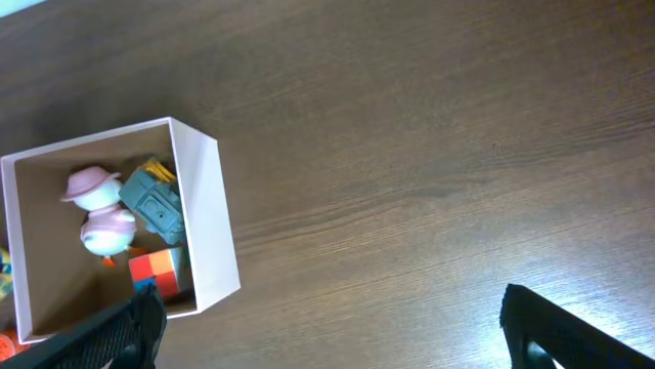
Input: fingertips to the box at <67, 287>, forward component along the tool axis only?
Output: Estimated 21.6 centimeters.
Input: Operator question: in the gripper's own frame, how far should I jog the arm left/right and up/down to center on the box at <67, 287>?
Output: The gripper should go 29.3 centimeters to the left and 19.1 centimeters down.
